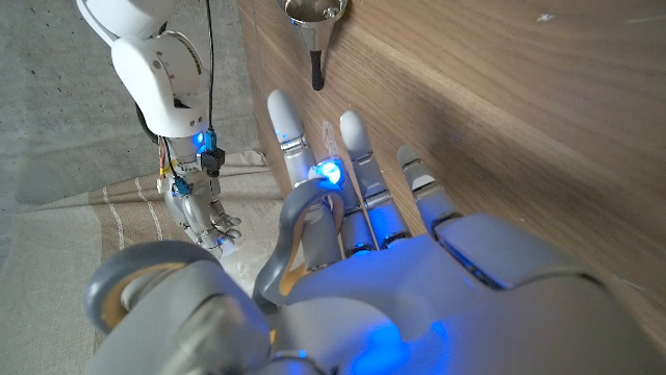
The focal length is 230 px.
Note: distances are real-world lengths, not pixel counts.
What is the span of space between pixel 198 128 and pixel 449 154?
1.006 feet

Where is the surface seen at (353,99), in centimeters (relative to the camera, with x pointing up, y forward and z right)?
(11.0, 29.5, 3.2)

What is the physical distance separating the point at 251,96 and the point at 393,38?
2.871 feet

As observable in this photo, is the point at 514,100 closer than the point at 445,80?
Yes

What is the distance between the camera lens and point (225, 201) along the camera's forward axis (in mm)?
895

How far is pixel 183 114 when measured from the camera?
0.29 m

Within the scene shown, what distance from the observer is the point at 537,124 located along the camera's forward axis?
0.13 m

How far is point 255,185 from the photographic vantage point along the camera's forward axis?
0.97 m

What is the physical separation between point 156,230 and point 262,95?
0.56 meters

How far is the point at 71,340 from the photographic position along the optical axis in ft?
1.88

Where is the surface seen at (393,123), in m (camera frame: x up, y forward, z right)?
(0.066, 0.239, 0.068)

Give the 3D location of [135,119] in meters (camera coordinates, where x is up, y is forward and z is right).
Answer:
(0.240, 0.817, -0.679)

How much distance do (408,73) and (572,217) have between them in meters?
0.15

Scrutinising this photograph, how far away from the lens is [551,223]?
13.9 cm

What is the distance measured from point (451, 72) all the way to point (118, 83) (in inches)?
38.54

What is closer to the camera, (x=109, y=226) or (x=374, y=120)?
(x=374, y=120)

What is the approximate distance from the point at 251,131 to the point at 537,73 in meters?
1.05

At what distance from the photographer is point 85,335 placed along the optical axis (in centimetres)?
58.0

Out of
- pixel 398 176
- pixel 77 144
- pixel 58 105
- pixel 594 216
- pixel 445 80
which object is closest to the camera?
pixel 594 216

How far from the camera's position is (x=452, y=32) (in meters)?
0.16

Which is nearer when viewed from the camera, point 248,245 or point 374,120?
point 374,120

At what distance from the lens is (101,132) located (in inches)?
31.36

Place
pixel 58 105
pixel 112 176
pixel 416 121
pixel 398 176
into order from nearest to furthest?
pixel 416 121 < pixel 398 176 < pixel 58 105 < pixel 112 176
